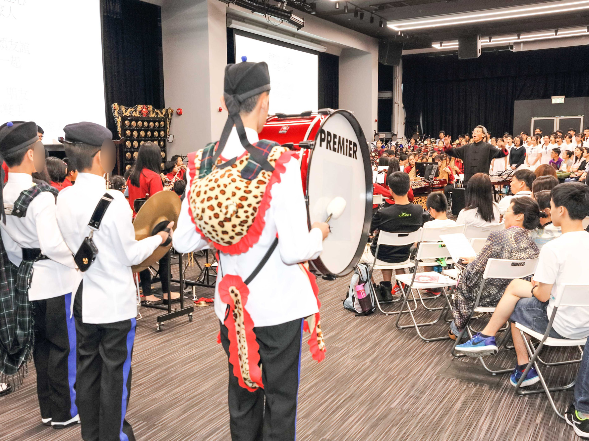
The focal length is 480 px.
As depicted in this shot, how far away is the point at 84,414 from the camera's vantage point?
2.08m

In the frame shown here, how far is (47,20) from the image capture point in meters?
6.58

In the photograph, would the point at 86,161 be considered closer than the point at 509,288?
Yes

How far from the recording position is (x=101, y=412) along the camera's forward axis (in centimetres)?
202

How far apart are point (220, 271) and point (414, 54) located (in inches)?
715

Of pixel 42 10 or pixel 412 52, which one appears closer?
pixel 42 10

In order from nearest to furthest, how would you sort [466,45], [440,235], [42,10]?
[440,235] < [42,10] < [466,45]

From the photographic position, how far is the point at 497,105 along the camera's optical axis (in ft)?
60.1

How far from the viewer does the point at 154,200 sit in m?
2.08

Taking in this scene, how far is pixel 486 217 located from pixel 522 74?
609 inches

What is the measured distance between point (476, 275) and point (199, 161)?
234 centimetres

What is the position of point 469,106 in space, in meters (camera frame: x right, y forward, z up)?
(6.78, 18.77, 4.45)

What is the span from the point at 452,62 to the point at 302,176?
1861 cm

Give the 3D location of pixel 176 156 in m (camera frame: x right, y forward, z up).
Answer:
(-1.89, 7.77, 1.03)

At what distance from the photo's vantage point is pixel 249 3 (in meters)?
8.91

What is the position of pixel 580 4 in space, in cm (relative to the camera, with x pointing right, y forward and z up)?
(595, 1008, 451)

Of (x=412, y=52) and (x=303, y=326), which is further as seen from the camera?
(x=412, y=52)

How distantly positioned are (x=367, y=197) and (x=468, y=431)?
1.42m

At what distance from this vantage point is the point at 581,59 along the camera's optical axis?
15.9m

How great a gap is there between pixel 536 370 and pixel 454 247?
36.6 inches

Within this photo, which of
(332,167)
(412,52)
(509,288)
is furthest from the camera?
(412,52)

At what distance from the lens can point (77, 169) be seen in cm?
198

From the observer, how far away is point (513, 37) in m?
13.8
